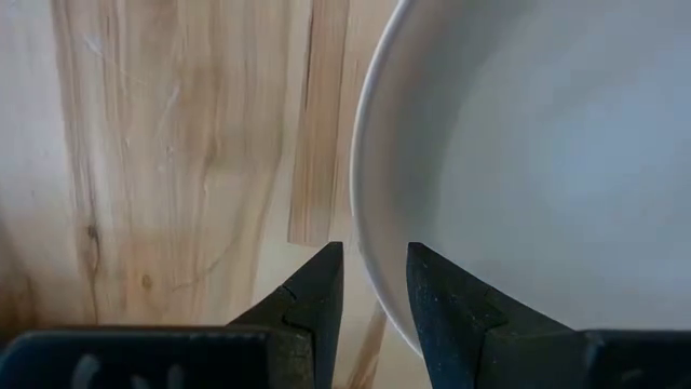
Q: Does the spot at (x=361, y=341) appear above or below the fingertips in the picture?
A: Below
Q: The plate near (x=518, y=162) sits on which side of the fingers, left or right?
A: Right
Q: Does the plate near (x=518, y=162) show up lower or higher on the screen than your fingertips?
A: Higher
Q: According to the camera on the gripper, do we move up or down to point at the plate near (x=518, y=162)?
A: Up
